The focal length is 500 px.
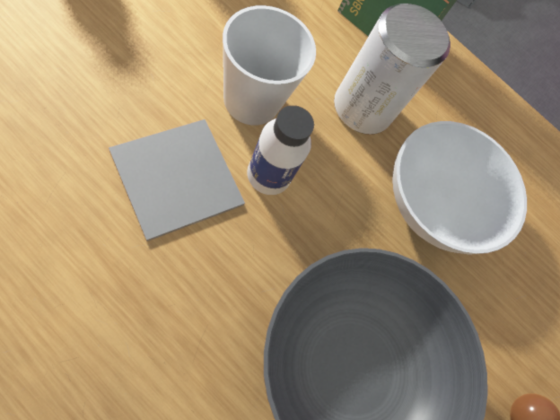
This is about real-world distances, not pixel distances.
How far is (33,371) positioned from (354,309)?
25.6cm

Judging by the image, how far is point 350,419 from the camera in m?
0.408

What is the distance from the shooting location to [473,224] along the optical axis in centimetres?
49.6

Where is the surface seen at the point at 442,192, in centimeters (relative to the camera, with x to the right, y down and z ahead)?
(16.5, -1.8, 50.8)

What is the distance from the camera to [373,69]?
1.424 ft

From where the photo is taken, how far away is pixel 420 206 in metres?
0.496

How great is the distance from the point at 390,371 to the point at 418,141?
0.216m

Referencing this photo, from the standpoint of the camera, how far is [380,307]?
44.0cm

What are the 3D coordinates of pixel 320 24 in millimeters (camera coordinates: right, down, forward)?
(46, -208, 556)

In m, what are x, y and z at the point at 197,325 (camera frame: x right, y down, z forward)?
(-0.067, 0.093, 0.411)

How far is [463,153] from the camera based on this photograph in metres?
0.505

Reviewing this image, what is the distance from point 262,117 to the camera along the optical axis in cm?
47.3

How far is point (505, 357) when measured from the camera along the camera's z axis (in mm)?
464

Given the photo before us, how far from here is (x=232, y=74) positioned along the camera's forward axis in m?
0.419
